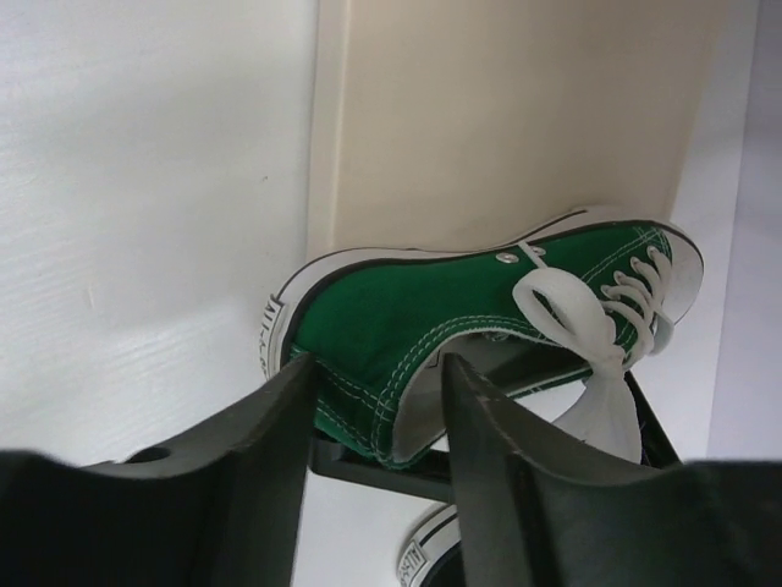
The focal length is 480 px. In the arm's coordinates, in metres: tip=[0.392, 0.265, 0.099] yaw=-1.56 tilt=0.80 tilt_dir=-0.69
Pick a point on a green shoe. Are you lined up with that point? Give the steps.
Green shoe: at (617, 274)
Where the gripper would land if lowered vertically: (378, 362)
Gap right in the picture ~ 0.124 m
Gap up in the picture ~ 0.012 m
Picture right, in the arm's axes = (cos(yaw), sin(yaw)) = (cos(-1.56), sin(-1.56)) = (0.011, -1.000)
Picture up, in the arm's axes = (-sin(yaw), cos(yaw)) = (1.000, 0.011)
Move = gap right * picture right + gap up * picture up = 0.124 * (0.011, -1.000) + 0.012 * (1.000, 0.011) = (0.013, -0.124) m
Target = tip + move = (0.392, 0.265) + (0.013, -0.124) = (0.405, 0.141) m
Length of the move = sqrt(0.013**2 + (-0.124)**2) = 0.125 m
Lined up (within 0.02 m)? 0.125 >= 0.02, so no
